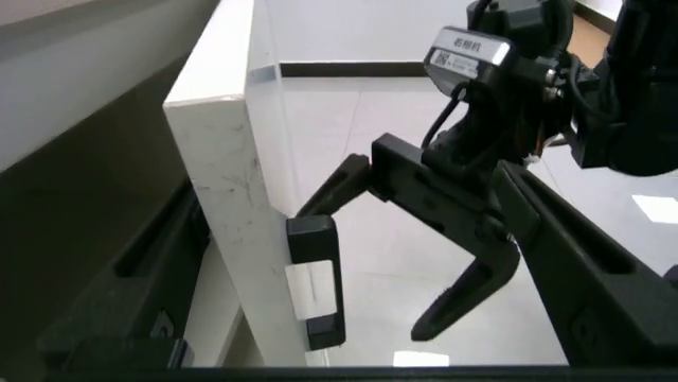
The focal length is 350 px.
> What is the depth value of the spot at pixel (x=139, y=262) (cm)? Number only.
8.3
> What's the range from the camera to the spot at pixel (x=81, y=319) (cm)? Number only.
6.9
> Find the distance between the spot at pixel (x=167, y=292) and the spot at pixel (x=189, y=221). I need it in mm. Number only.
24
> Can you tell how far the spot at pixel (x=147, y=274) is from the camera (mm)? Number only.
78
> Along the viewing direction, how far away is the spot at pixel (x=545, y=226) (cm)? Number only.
9.7
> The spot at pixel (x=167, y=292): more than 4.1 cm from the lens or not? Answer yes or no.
Yes.
